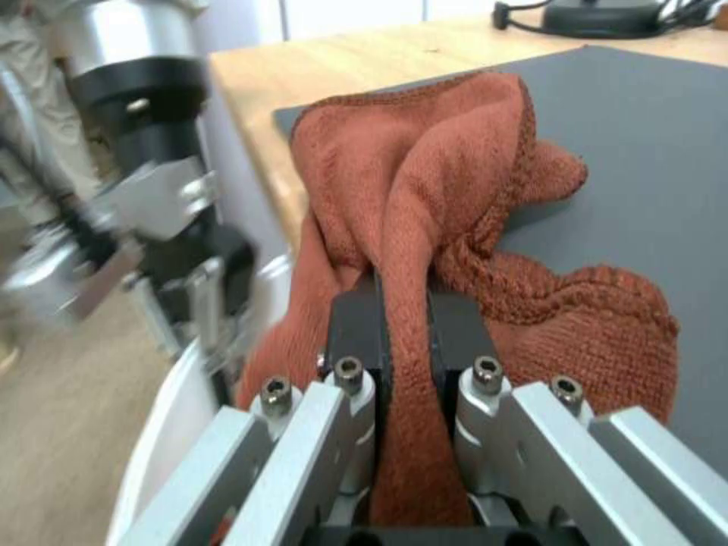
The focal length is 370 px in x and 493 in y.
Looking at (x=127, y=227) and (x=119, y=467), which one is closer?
(x=127, y=227)

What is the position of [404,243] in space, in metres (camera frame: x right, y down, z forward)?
(0.013, -0.007, 0.117)

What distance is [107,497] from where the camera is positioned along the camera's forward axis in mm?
820

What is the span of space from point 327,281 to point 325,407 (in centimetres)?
6.4

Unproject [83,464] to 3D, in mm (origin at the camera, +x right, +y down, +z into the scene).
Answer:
(-677, 346, 883)

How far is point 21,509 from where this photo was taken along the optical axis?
822mm

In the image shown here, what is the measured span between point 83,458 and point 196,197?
0.99 m

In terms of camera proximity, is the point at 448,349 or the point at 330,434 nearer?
the point at 330,434

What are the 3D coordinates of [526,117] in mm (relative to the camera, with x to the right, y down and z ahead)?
(71, -51, 161)

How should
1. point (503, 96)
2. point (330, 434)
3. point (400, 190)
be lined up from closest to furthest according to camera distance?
point (330, 434)
point (400, 190)
point (503, 96)

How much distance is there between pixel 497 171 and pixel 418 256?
0.05 metres

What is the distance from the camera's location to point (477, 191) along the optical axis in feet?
0.46

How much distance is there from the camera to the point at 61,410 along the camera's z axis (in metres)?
1.01

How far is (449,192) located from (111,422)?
112.9cm

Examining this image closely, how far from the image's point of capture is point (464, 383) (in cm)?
8.6

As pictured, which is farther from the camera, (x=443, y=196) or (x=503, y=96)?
(x=503, y=96)

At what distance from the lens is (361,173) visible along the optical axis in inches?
5.52

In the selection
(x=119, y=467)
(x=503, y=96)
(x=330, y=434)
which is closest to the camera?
(x=330, y=434)

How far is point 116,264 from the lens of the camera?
179 millimetres

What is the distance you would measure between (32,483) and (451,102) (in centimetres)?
115.6

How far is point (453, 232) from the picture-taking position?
138 millimetres

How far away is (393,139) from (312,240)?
1.84 inches

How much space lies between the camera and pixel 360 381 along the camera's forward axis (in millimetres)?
85
